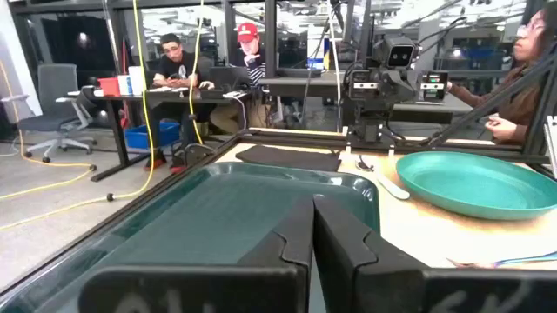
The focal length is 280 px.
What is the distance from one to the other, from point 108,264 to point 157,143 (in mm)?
2782

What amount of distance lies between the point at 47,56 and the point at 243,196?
464.3 cm

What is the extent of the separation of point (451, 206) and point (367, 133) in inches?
13.17

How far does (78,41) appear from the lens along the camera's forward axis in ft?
11.854

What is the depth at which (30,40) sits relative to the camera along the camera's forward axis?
3600 millimetres

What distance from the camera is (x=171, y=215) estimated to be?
17.98 inches

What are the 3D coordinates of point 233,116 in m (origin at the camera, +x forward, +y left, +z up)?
(2.567, 0.432, 0.387)

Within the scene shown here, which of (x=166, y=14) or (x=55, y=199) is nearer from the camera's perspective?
(x=55, y=199)

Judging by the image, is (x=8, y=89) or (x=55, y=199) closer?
(x=55, y=199)

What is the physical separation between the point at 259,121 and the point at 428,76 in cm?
150.5

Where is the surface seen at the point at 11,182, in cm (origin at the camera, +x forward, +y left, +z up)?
(269.6, 260.8, -22.0)

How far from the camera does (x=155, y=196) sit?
0.478 meters

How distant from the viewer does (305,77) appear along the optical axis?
1147 millimetres

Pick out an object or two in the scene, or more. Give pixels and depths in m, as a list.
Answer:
- tray (218, 216): 0.451 m

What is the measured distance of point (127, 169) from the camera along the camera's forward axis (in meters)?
2.961

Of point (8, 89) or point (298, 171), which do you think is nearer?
point (298, 171)

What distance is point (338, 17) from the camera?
3.911 feet

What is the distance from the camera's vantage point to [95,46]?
3.608 m
